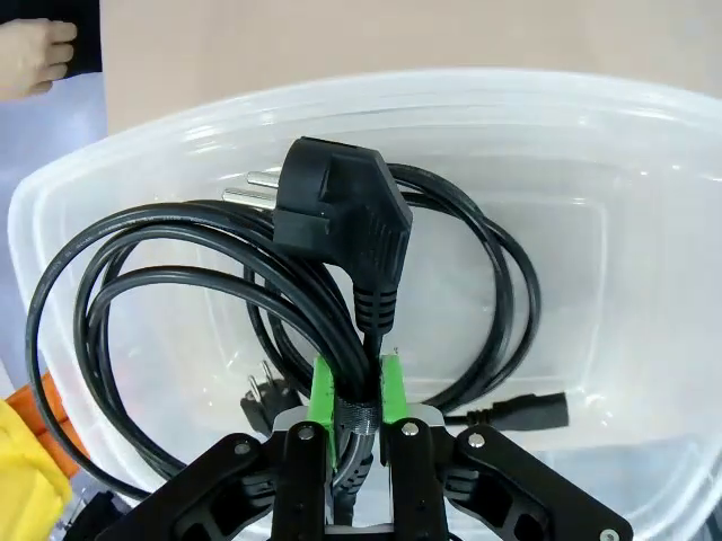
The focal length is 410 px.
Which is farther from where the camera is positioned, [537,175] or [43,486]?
[43,486]

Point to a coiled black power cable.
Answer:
[340,215]

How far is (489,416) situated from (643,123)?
187 millimetres

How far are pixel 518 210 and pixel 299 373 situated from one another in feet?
0.499

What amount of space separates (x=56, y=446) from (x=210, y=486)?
3.829 ft

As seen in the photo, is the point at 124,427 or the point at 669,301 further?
the point at 669,301

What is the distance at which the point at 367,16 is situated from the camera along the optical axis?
7.33 inches

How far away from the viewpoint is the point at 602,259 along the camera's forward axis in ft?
0.638

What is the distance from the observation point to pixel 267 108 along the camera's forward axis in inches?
8.17

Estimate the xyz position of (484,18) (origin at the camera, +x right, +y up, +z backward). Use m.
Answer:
(0.064, 0.134, -0.174)

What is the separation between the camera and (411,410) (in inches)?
4.57

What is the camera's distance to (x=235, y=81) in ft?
0.701

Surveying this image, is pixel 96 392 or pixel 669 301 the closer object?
pixel 96 392

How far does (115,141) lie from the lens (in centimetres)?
12.4

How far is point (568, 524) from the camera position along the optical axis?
6.9 cm

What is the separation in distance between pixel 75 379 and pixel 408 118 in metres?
0.232

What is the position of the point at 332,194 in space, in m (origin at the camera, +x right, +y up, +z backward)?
(-0.008, 0.022, -0.106)

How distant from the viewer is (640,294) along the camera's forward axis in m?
0.203

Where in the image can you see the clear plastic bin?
(632, 158)
